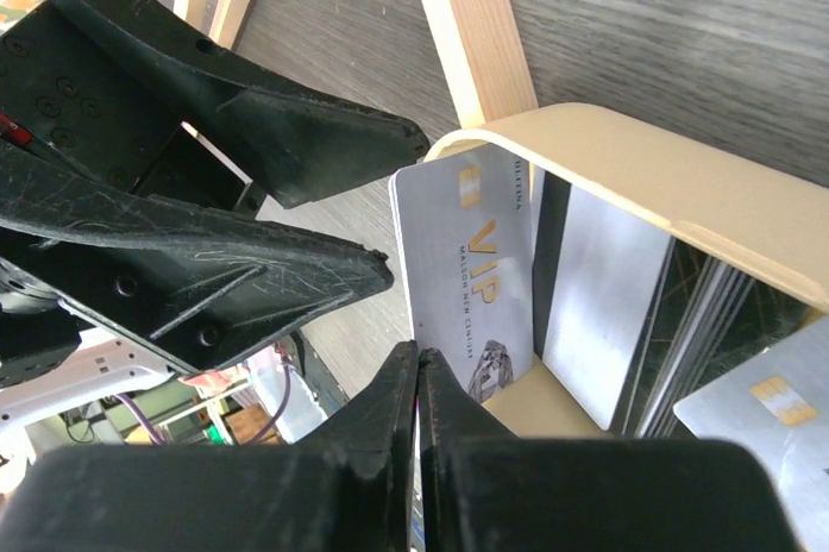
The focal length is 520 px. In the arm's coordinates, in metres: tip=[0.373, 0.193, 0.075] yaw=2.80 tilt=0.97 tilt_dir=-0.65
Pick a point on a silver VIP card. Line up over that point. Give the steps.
Silver VIP card: at (462, 268)
Where the gripper would land: (479, 324)
Offset right in the image: about -0.006 m
Offset up in the image: about 0.019 m
Image right, in the arm's axes = (cos(yaw), sin(yaw)) = (cos(2.80), sin(2.80)) = (-0.942, 0.335)
Image up, in the arm's axes = (-sin(yaw), cos(yaw)) = (-0.335, -0.942)
Move = offset right * image right + offset up * image up = -0.006 * (-0.942, 0.335) + 0.019 * (-0.335, -0.942) = (-0.001, -0.020) m
Goal = tip + move = (0.373, 0.193) + (-0.001, -0.020) = (0.372, 0.173) m
Length of the move = sqrt((-0.001)^2 + (-0.020)^2) = 0.02002 m
Lined up to begin with (within 0.02 m)? 0.02002 >= 0.02, so no
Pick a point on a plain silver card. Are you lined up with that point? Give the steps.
Plain silver card: at (602, 309)
Where the gripper would land: (479, 324)
Offset right in the image: about 0.026 m
Offset up in the image: about 0.013 m
Image right, in the arm's axes = (cos(yaw), sin(yaw)) = (cos(2.80), sin(2.80)) = (-0.942, 0.335)
Image up, in the arm's axes = (-sin(yaw), cos(yaw)) = (-0.335, -0.942)
Move = offset right * image right + offset up * image up = 0.026 * (-0.942, 0.335) + 0.013 * (-0.335, -0.942) = (-0.029, -0.004) m
Goal = tip + move = (0.373, 0.193) + (-0.029, -0.004) = (0.344, 0.189) m
Length of the move = sqrt((-0.029)^2 + (-0.004)^2) = 0.029 m
Lined up (within 0.02 m)? 0.029 >= 0.02, so no
